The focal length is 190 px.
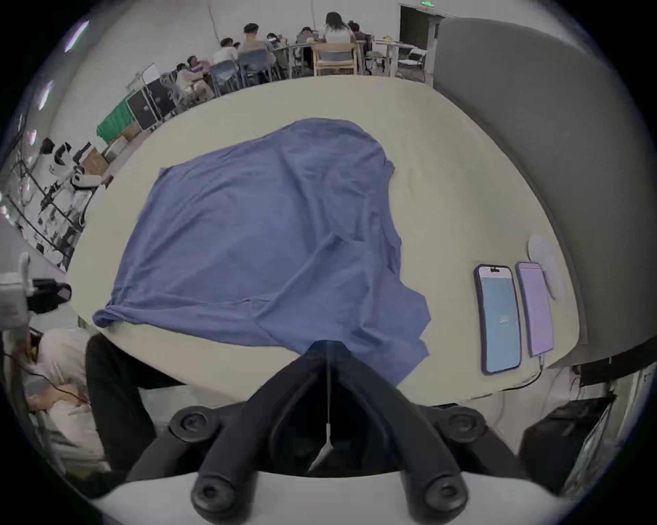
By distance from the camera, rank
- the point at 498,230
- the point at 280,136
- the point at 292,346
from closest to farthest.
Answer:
the point at 292,346 → the point at 498,230 → the point at 280,136

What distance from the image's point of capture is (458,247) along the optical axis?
0.874ft

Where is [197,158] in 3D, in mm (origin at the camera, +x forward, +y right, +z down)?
(456, -403, -323)

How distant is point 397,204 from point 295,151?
0.262 metres

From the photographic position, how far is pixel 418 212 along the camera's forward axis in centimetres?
30.0

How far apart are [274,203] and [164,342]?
12.39 inches

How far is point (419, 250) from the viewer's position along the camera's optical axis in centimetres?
27.0

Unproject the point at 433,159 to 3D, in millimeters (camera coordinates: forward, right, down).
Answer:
(367, 241, -239)

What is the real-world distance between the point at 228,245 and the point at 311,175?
7.89 inches

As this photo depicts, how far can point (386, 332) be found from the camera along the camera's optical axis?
0.225 meters

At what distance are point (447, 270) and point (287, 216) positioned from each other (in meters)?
0.263

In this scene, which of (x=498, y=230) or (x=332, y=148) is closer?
(x=498, y=230)

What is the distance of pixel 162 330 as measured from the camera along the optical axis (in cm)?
24.2

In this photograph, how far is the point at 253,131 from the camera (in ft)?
1.578

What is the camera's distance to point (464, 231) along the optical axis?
0.913 ft

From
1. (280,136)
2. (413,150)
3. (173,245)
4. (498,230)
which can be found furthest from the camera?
(280,136)

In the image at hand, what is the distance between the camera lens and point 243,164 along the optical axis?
397mm

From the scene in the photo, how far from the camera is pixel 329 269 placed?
0.268 meters

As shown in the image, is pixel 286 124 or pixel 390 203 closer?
pixel 390 203

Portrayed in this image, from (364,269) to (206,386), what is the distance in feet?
0.944

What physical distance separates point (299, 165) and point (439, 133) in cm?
42.7

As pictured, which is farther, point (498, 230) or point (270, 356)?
point (498, 230)

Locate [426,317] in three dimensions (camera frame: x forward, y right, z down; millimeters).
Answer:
(229, 129, 71)
